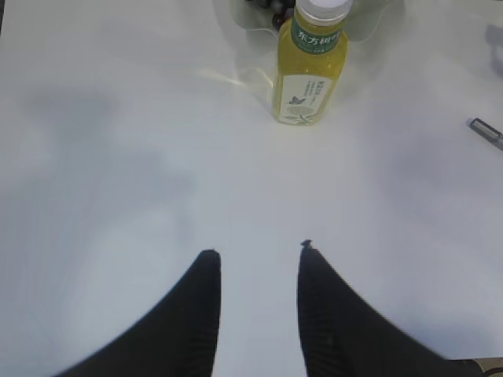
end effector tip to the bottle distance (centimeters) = 23.5
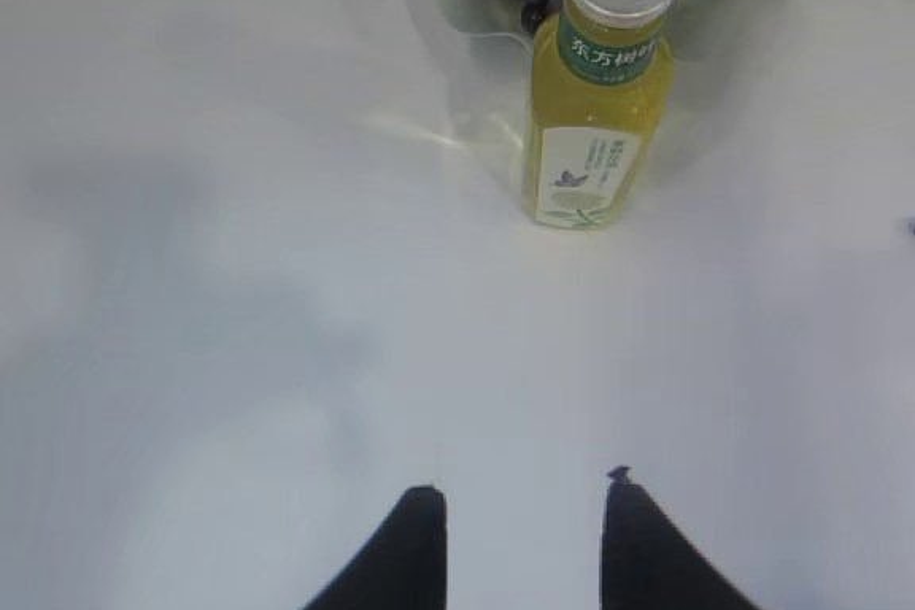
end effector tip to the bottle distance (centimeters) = 23.5
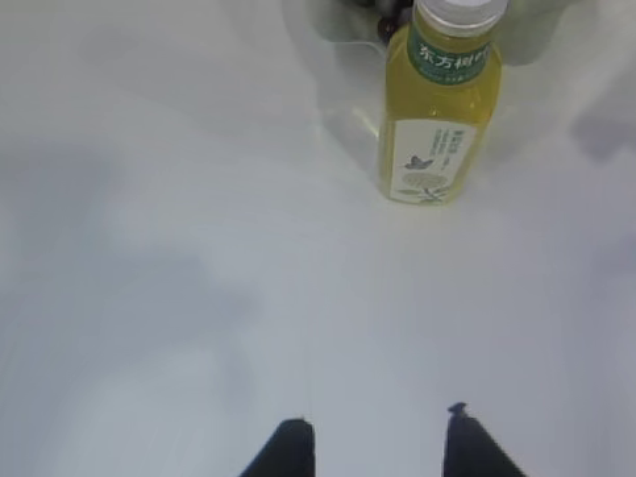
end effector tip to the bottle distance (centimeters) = 23.4
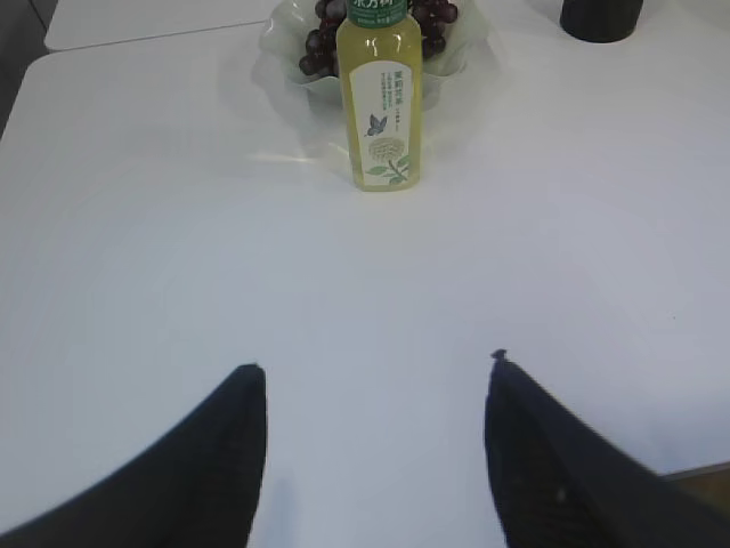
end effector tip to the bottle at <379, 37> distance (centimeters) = 31.6
